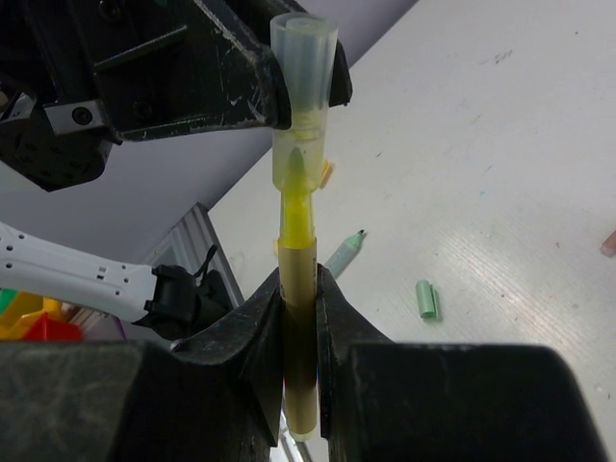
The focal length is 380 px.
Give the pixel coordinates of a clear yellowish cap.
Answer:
(303,58)

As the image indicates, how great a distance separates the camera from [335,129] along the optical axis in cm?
66.3

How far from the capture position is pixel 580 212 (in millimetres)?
387

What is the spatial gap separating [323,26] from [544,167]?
0.439 m

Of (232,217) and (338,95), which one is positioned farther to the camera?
(232,217)

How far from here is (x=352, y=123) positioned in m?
0.645

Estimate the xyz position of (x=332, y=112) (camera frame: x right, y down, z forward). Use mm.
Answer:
(31, -213, 688)

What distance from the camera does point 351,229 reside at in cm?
54.5

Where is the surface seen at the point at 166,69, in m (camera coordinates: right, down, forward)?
(-0.044, -0.047, 0.112)

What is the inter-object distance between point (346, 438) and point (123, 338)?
809mm

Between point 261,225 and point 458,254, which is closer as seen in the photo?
point 458,254

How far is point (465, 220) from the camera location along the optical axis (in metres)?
0.454

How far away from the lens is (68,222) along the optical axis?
2.304ft

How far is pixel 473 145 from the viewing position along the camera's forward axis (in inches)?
19.42

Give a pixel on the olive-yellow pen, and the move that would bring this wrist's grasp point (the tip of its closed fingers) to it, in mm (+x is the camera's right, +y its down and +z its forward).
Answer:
(298, 366), offset (0, 25, -29)

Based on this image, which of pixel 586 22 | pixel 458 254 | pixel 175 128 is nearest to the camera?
pixel 175 128

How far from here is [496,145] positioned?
0.475 metres

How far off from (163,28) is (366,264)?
1.407 feet

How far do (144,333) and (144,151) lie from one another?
0.339 meters
